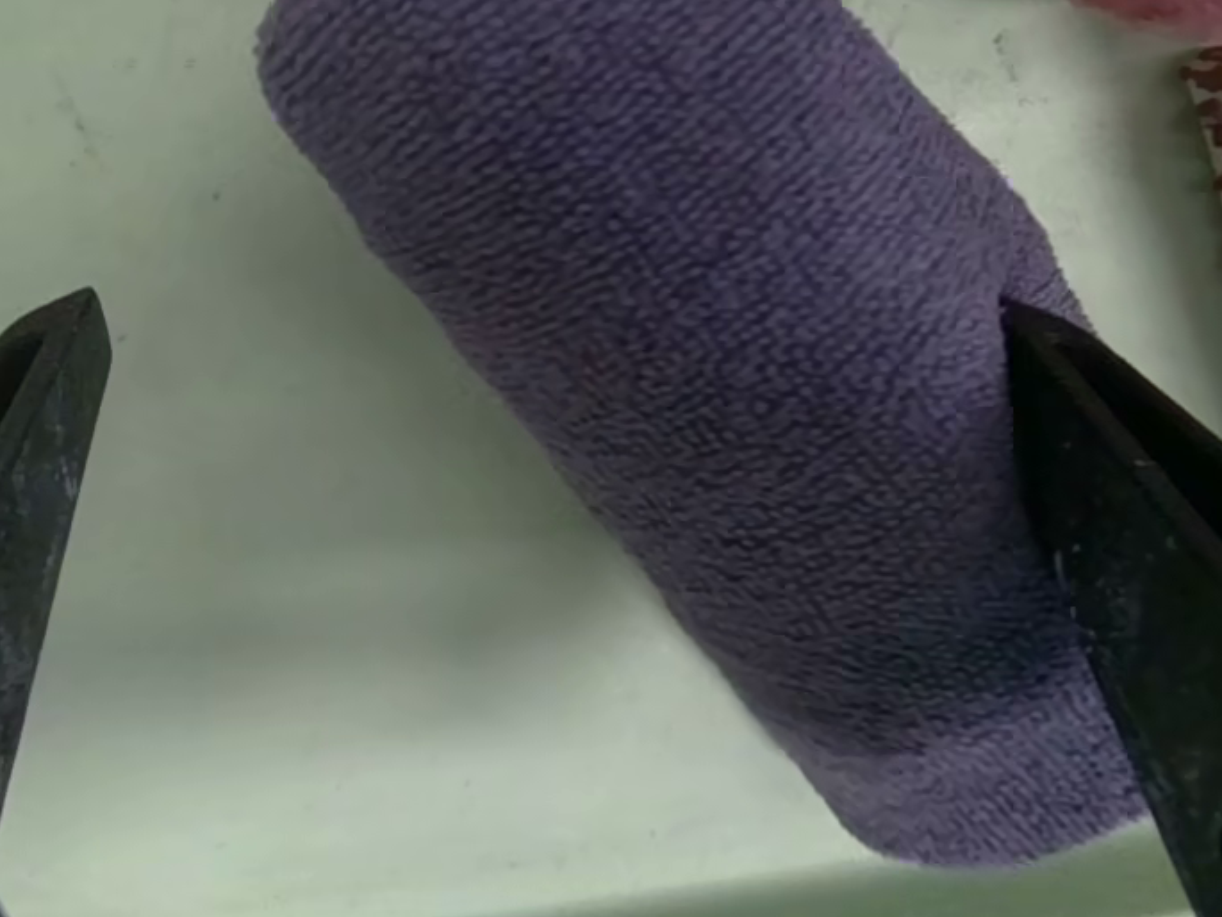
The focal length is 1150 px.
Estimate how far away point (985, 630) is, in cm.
10.7
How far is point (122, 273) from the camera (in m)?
0.14
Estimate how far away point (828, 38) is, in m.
0.10
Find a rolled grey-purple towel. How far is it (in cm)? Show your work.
Location: (694, 309)
Edges: (583, 503), (993, 168)
Apparent span = sqrt((993 - 583)**2 + (503 - 168)**2) = 529 px
Physical span ~ 5.0 cm
Depth = focal length * physical span / apparent span = 1150 * 5.0 / 529 = 10.9 cm
